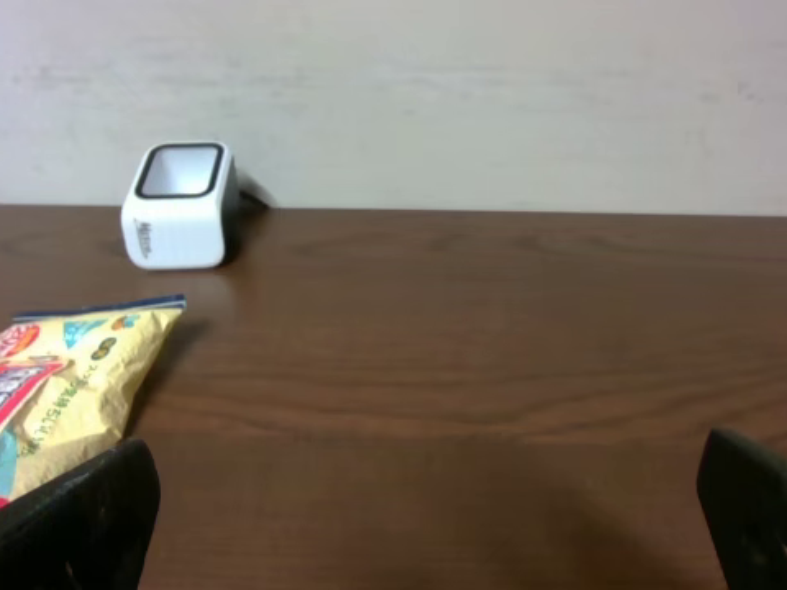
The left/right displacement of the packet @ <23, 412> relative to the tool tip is 21.8cm to the left.
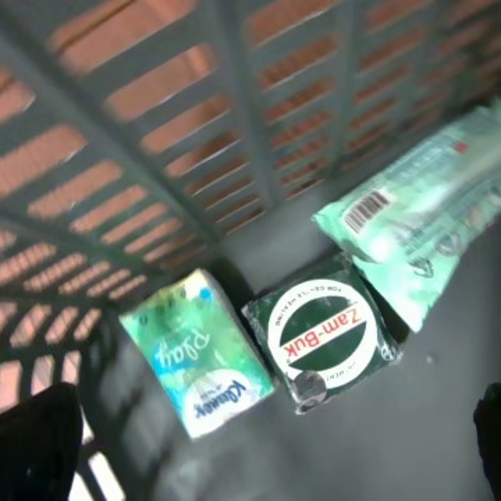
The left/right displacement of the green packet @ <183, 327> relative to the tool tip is 4.6cm to the left.
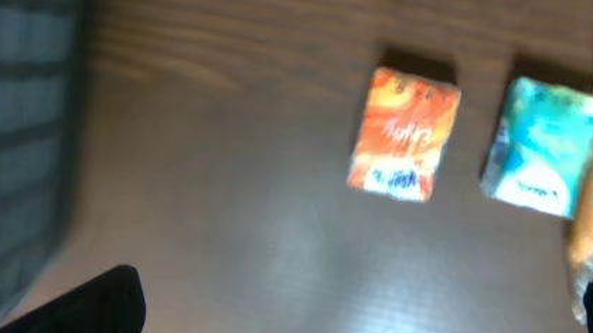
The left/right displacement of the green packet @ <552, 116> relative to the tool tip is 11.0cm to the right.
